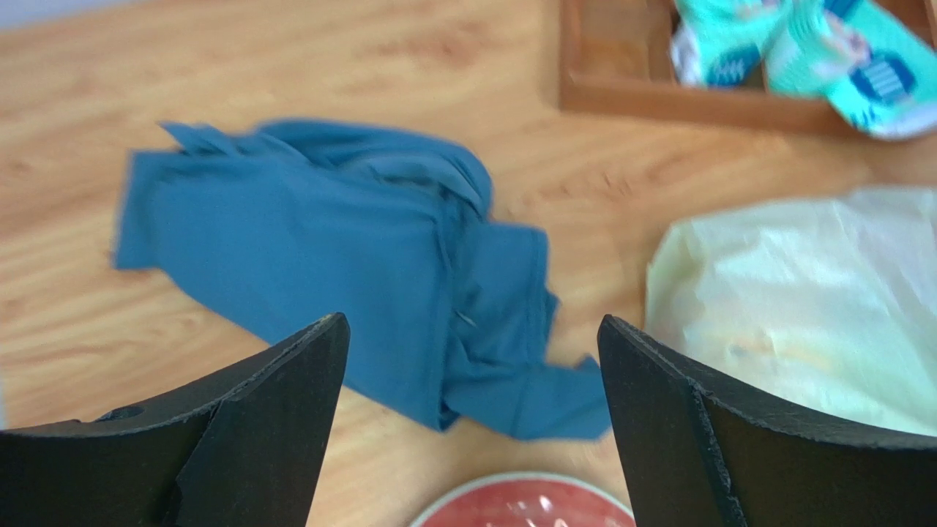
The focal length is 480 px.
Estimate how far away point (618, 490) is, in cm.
35.7
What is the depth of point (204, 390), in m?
0.085
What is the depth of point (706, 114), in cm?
44.0
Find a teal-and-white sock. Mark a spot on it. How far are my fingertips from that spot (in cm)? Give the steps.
Where the fingertips would meet: at (472, 328), depth: about 14.9 cm
Teal-and-white sock: at (727, 28), depth: about 41.2 cm
Ahead = object depth - fingertip depth = 41.2 - 14.9 = 26.3 cm
Right of the fingertips: about 22.1 cm
Down from the fingertips: about -22.9 cm
Straight-line distance = sqrt(ahead^2 + right^2 + down^2) = sqrt(26.3^2 + 22.1^2 + (-22.9)^2) = 41.3 cm
